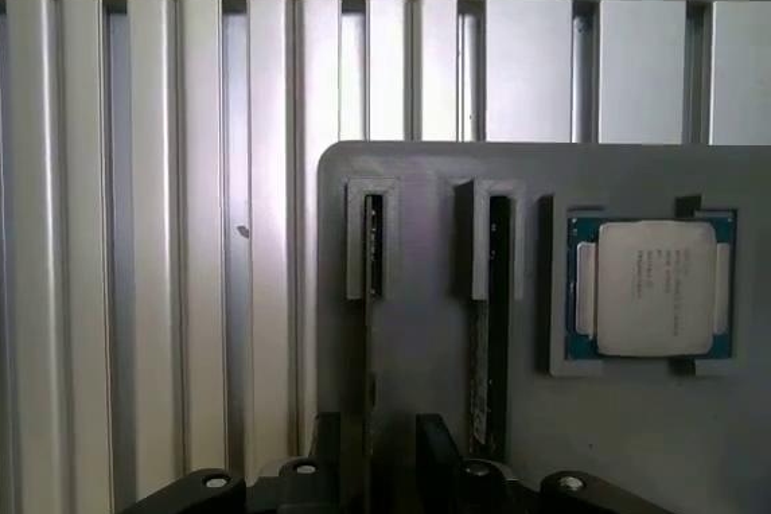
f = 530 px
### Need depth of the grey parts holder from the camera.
Around 0.179 meters.

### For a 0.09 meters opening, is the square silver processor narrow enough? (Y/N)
Y.

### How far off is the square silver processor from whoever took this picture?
Around 0.163 meters.

